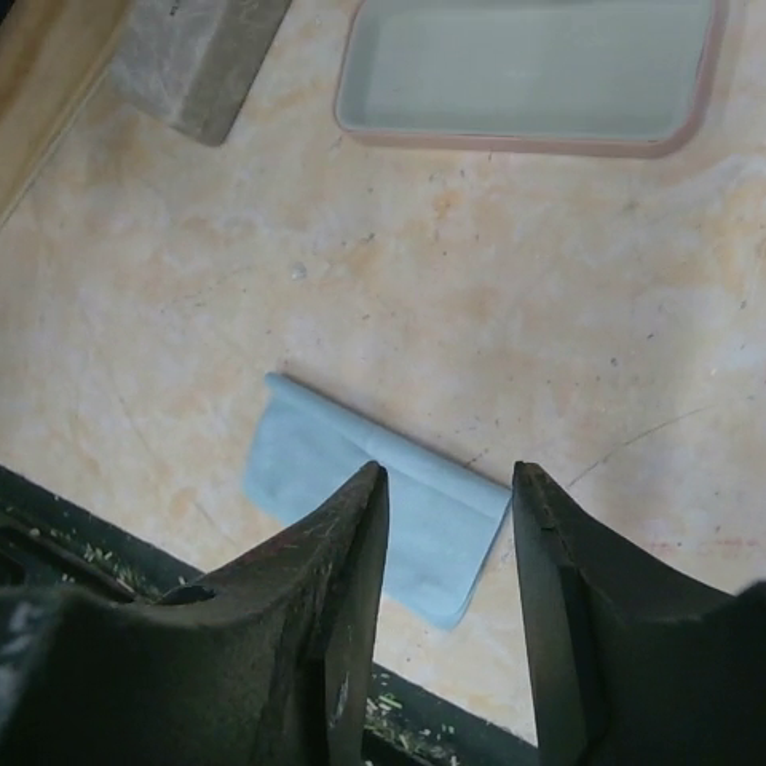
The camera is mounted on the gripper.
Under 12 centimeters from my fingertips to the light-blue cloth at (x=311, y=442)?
No
